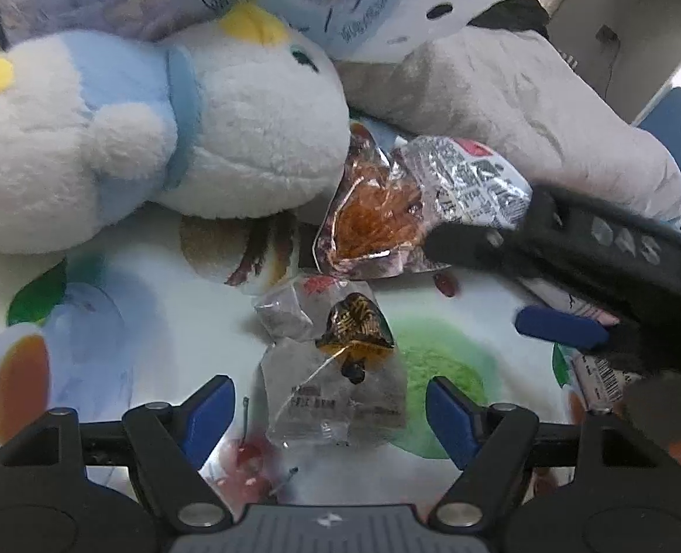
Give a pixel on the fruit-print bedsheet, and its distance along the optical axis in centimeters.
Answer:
(110, 290), 18.7 centimeters

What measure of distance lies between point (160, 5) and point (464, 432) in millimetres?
220

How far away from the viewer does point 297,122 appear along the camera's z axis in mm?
191

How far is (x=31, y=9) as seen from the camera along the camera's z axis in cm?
14.1

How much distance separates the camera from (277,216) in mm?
266

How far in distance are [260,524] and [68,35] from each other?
7.53 inches

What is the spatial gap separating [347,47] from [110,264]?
7.97 inches

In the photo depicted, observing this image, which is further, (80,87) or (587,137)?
(587,137)

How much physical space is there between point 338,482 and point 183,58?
0.667 ft

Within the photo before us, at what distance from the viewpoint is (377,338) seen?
0.196 meters

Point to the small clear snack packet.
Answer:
(332, 377)

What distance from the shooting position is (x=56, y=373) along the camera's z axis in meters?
0.152

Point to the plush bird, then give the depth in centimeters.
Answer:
[126, 126], 13.8 centimeters

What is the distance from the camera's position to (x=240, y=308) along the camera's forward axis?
216 millimetres

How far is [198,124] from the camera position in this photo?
0.175 meters

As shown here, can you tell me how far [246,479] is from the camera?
165 mm

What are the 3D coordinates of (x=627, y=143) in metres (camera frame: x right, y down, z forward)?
(0.444, -0.206, 0.549)

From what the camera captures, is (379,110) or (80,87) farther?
(379,110)

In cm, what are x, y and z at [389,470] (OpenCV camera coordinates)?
(2.4, 9.3, 19.5)
